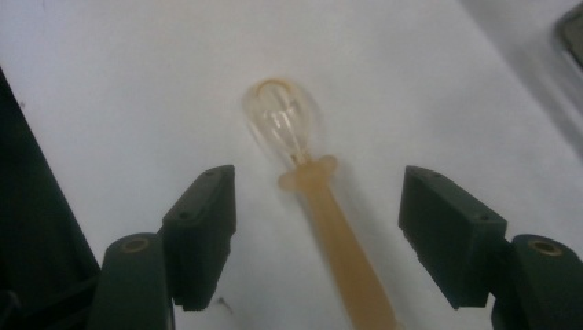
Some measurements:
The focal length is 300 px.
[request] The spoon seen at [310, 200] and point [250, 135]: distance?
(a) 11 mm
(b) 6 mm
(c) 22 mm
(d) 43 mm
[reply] d
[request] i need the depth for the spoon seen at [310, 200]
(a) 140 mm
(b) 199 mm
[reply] a
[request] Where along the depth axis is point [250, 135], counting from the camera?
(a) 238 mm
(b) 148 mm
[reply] b
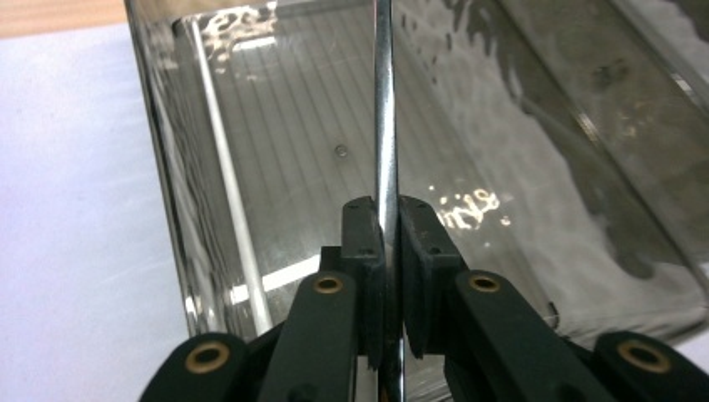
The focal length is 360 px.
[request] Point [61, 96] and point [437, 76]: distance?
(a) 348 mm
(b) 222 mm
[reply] b
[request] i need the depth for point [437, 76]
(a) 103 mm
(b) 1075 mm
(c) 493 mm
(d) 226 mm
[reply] d
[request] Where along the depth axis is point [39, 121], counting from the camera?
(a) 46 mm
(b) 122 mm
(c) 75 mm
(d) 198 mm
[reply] d
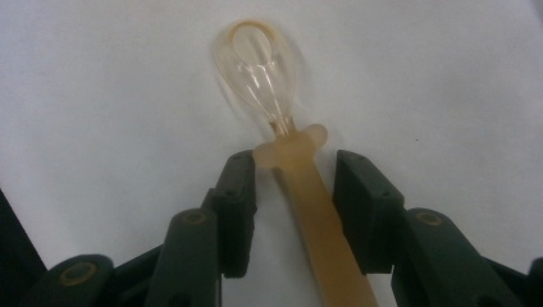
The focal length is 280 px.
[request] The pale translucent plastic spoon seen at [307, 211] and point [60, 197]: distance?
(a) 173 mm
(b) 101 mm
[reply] b
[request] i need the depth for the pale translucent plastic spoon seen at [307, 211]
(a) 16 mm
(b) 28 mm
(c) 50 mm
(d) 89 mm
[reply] d
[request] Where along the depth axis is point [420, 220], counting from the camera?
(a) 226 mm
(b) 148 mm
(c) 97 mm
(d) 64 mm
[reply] d
